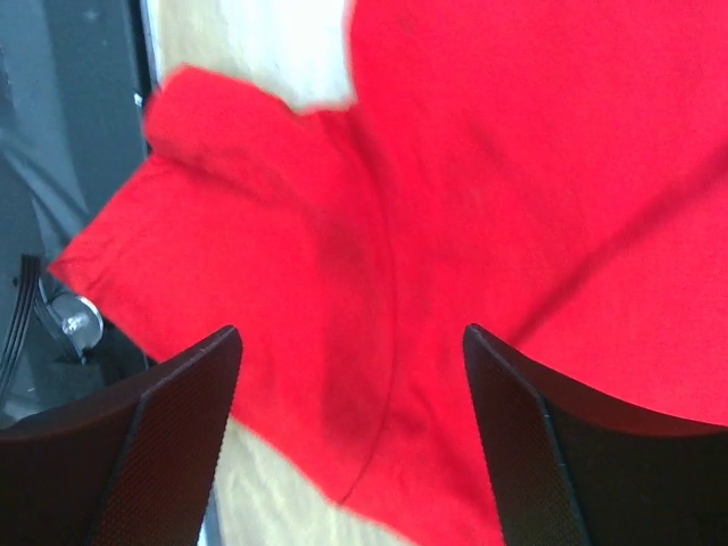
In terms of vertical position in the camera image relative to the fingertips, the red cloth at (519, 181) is further up.
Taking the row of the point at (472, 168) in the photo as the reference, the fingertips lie below it.
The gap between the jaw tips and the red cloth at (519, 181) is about 9.4 cm.
